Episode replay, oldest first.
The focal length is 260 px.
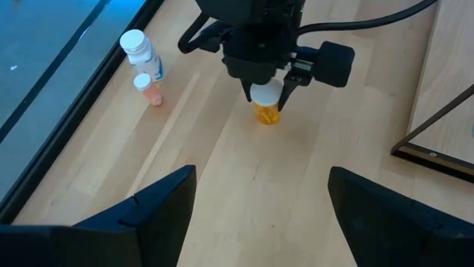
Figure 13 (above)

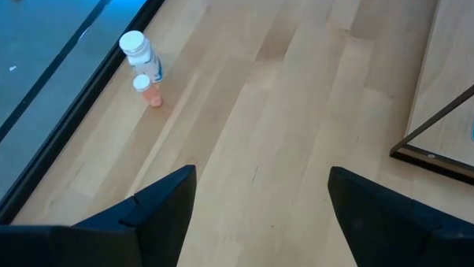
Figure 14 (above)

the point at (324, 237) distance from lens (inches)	13.0
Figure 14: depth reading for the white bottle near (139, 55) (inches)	15.8
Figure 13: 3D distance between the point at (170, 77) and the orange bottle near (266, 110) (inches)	7.8
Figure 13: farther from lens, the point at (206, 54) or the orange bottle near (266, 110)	point at (206, 54)
